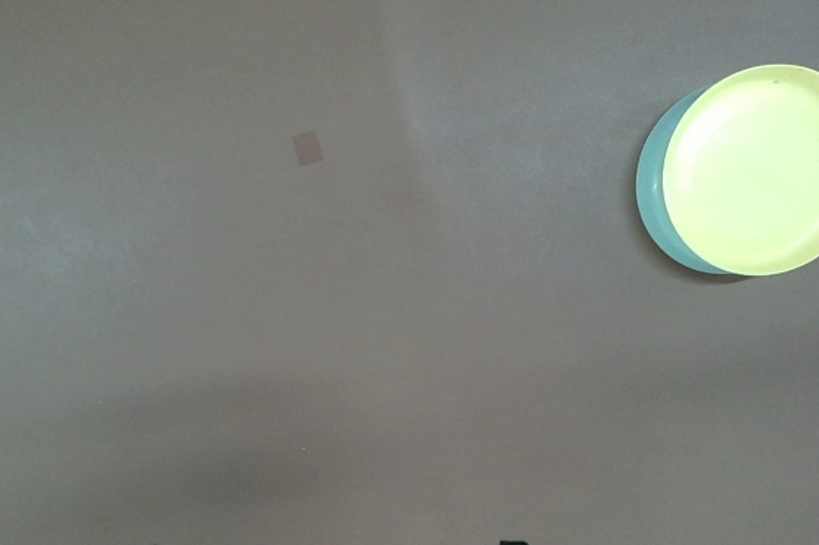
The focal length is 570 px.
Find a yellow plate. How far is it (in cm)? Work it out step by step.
Location: (754, 170)
Opposite edges: (735, 72), (735, 274)
Span in the image = 274 - 72 = 202 px
Actual span: about 17.6 cm
Distance = focal length * actual span / span in the image = 570 * 17.6 / 202 = 49.7 cm
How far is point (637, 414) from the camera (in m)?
0.58
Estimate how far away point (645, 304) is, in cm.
56.4
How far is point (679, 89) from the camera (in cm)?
53.5
